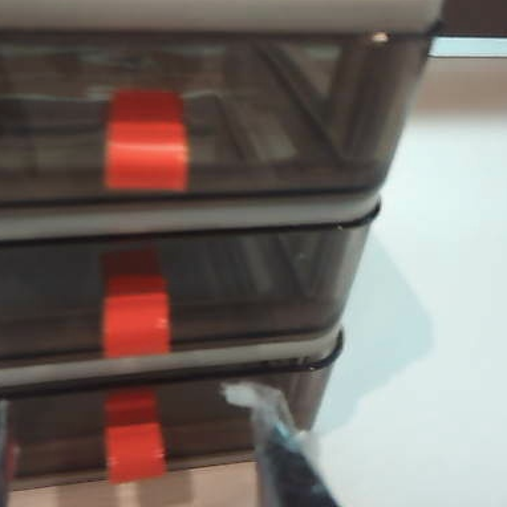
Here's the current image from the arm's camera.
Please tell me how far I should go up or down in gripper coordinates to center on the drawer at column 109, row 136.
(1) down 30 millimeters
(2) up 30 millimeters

(2)

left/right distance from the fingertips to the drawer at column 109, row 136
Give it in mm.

left 8 millimeters

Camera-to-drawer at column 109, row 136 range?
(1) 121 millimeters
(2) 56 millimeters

(1)

